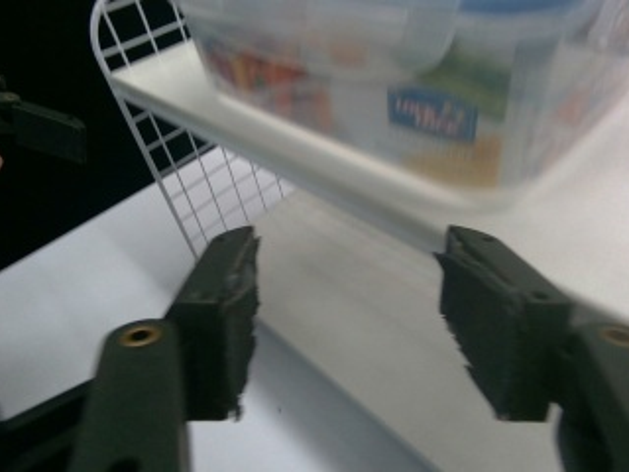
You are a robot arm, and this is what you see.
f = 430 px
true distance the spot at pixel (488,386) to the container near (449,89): 78 millimeters
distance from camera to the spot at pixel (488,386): 83 millimeters
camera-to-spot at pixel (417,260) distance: 375 millimeters
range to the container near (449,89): 117 millimeters
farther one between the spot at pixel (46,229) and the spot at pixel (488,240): the spot at pixel (46,229)
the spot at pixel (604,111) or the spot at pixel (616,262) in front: the spot at pixel (616,262)
